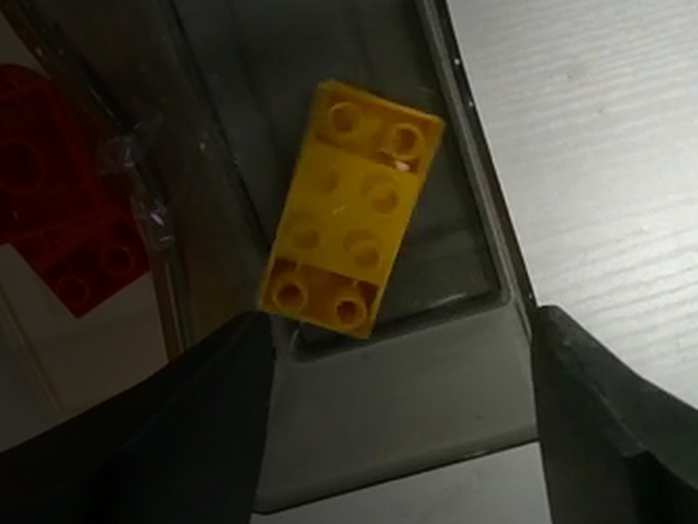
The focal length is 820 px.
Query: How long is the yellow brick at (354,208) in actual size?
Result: 60 millimetres.
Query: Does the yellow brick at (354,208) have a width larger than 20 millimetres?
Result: Yes.
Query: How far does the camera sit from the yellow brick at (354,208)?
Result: 206 millimetres.
